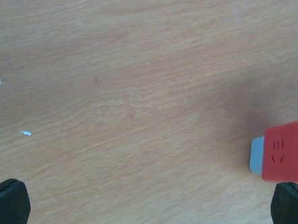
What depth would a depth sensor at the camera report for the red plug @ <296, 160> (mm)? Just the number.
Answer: 239
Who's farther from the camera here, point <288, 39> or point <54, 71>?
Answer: point <288, 39>
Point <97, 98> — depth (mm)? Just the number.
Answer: 295
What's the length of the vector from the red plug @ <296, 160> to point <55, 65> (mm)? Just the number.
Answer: 263
